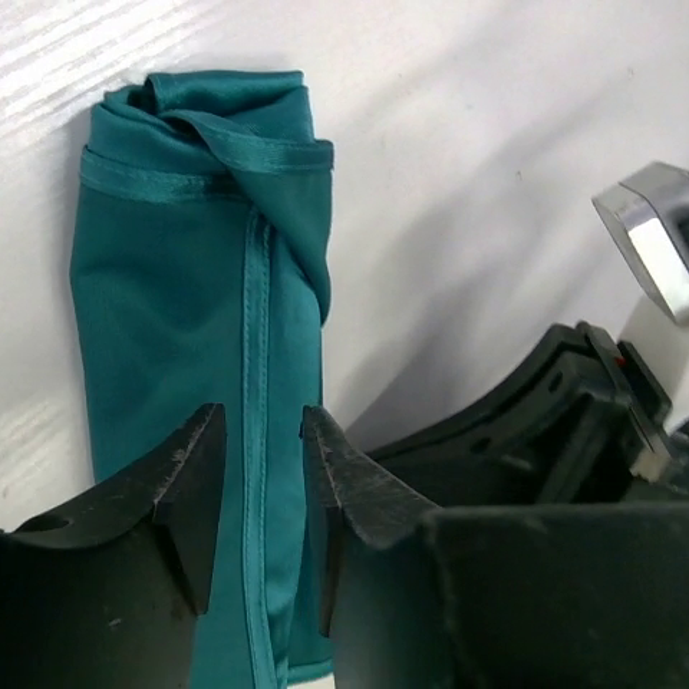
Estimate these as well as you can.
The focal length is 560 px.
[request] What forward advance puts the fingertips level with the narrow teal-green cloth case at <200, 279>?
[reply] about 4.6 cm
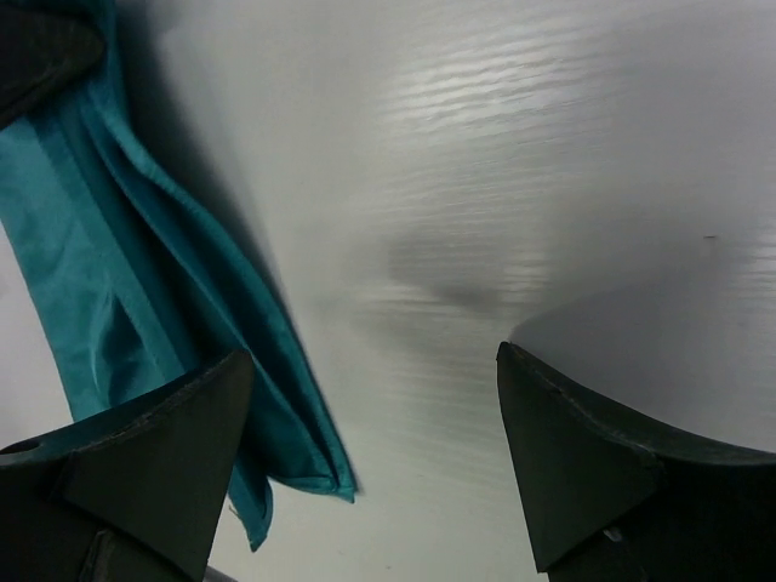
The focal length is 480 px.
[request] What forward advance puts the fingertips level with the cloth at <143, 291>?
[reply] about 5.1 cm
